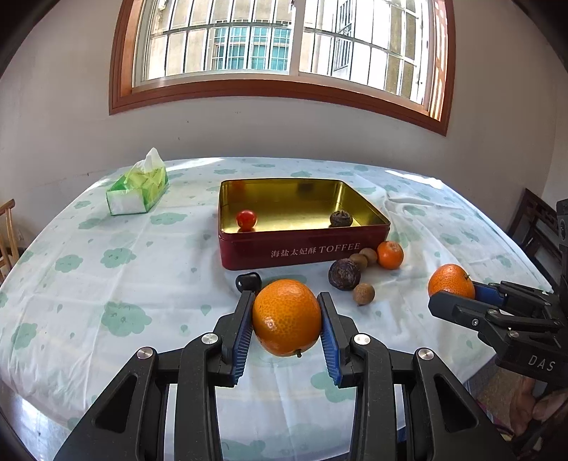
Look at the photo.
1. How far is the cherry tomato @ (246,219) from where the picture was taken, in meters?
It's 0.319 meters away.
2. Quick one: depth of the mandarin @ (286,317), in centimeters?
The camera is 9.3 centimeters from the mandarin @ (286,317).
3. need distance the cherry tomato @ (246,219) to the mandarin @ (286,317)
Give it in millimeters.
The distance is about 240 millimeters.
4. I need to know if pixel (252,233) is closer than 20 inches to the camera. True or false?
True.
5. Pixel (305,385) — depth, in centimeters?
Approximately 14.6 centimeters.
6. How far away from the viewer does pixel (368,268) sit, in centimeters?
Close to 27.5 centimeters.
